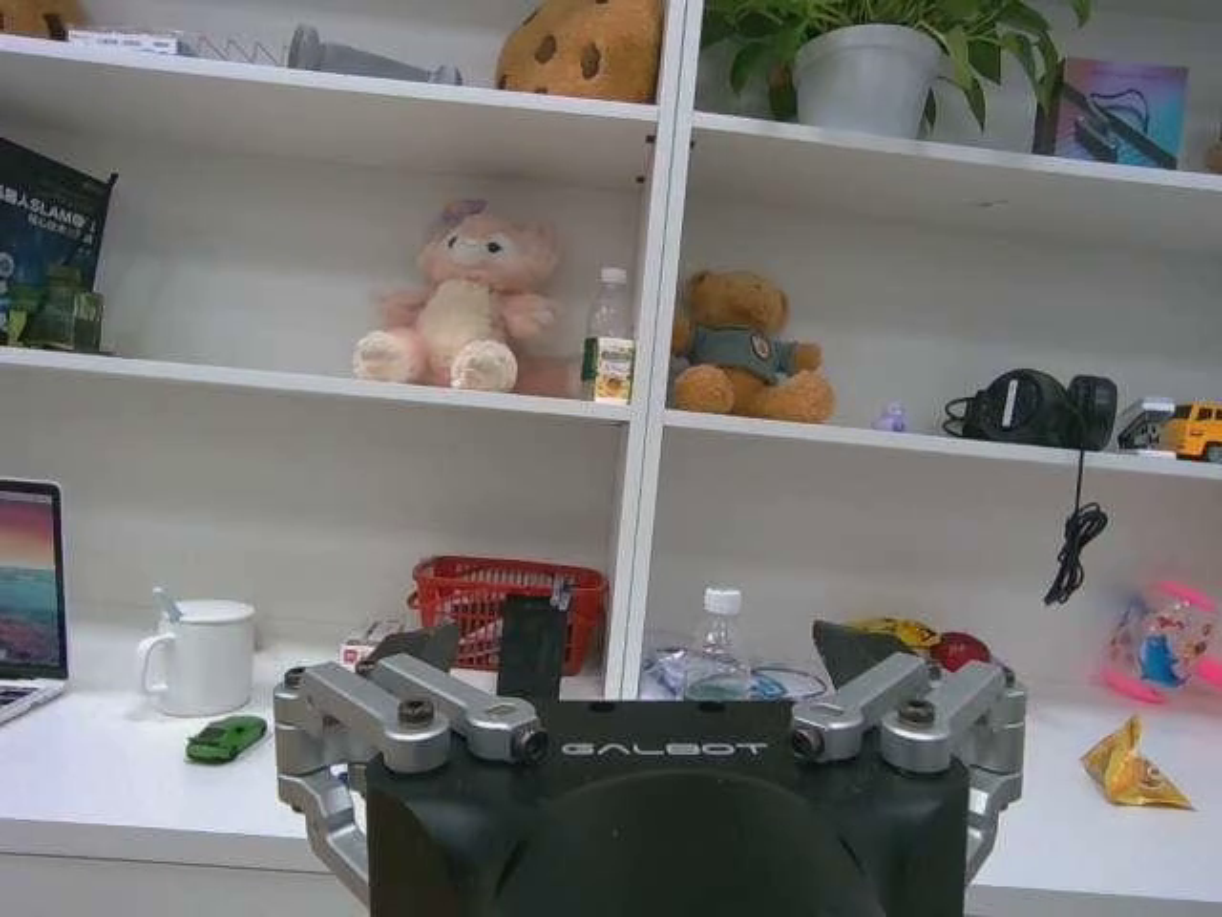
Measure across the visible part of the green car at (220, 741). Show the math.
Real size ≈ 6.7 cm
Edge pixels: (193, 761), (257, 716)
Size in pixels = √((257 − 193)² + (761 − 716)²) = 78 px
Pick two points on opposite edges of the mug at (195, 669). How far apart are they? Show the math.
Real size ≈ 10.9 cm
Edge pixels: (195, 600), (195, 715)
Size in pixels = 715 − 600 = 115 px
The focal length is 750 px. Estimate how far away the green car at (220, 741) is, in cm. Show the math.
Depth = focal length × real size / size in pixels = 750 × 6.7 / 78 = 64.4 cm
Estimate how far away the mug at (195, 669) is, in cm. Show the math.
Depth = focal length × real size / size in pixels = 750 × 10.9 / 115 = 71.1 cm
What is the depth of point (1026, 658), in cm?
113.3
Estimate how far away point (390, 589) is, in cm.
108.9
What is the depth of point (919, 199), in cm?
99.6
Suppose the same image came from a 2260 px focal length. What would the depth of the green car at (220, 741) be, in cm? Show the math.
Depth = focal length × real size / size in pixels = 2260 × 6.7 / 78 = 194.1 cm
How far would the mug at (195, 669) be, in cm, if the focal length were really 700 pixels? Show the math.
Depth = focal length × real size / size in pixels = 700 × 10.9 / 115 = 66.3 cm
